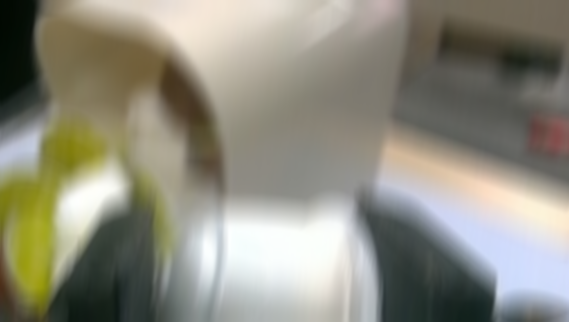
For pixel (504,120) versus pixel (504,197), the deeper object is pixel (504,120).
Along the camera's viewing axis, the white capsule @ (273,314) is 3.2 in out.
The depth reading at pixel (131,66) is 10.8 in.
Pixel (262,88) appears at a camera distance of 7.6 in.
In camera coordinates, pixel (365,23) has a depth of 9.8 in.
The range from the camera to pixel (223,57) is 7.2 in.
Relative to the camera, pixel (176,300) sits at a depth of 3.3 in.
